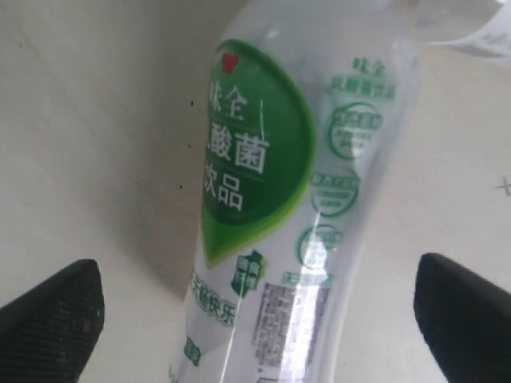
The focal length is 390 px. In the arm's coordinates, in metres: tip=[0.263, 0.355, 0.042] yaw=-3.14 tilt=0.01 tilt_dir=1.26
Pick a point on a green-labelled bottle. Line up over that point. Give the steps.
Green-labelled bottle: pixel (271, 199)
Where the gripper would land: (259, 286)
Offset right in the picture ≈ 0.003 m
Offset up in the picture ≈ 0.029 m
Picture right, in the arm's axes = (cos(yaw), sin(yaw)) = (cos(-3.14), sin(-3.14)) = (-1.000, -0.002)
Picture up, in the arm's axes = (-sin(yaw), cos(yaw)) = (0.002, -1.000)
Move = offset right × picture right + offset up × picture up = 0.003 × (-1.000, -0.002) + 0.029 × (0.002, -1.000) = (-0.003, -0.029) m
Target = tip + move = (0.263, 0.355) + (-0.003, -0.029) = (0.260, 0.326) m
Length of the move = √((-0.003)² + (-0.029)²) = 0.029 m
Lined up already (within 0.02 m)? 0.029 ≥ 0.02, so no
